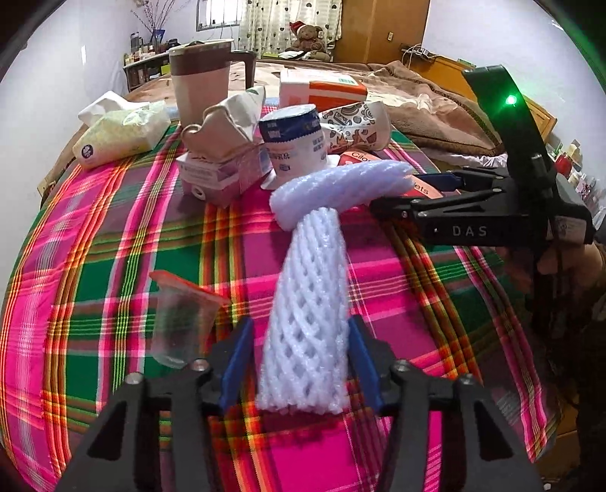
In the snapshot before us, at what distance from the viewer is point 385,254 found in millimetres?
163

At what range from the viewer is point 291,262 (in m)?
0.123

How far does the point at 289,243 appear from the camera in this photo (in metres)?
0.159

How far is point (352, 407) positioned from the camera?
0.331ft

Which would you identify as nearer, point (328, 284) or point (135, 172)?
point (328, 284)

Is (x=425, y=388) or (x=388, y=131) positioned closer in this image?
(x=425, y=388)

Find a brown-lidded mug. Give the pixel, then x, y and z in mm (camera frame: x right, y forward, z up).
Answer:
(205, 83), at (-120, 214, 225)

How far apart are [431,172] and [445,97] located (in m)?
1.014

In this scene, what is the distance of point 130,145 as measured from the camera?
20.9 centimetres

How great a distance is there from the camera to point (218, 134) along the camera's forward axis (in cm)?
12.3

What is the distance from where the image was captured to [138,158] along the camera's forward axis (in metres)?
0.222

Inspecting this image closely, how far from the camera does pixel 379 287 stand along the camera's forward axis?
0.146 m

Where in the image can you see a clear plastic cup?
[182,322]

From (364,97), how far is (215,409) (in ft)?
1.234

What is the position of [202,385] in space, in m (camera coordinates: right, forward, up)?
(-0.034, 0.067, -0.043)

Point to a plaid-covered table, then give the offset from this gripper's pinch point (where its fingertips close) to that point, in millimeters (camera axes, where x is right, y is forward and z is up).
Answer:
(114, 227), offset (-162, 24, 64)

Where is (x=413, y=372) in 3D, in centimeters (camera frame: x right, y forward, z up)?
(4.0, 7.0, -4.0)

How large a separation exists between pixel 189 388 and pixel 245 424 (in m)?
0.049

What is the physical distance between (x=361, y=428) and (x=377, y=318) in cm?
6.6

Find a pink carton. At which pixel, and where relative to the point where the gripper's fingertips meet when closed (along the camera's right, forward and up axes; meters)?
[220, 167], offset (-0.055, 0.016, 0.100)

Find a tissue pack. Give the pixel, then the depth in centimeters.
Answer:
(121, 133), 19.3 centimeters

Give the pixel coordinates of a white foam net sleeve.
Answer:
(307, 303)

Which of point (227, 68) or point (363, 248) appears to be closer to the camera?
point (363, 248)
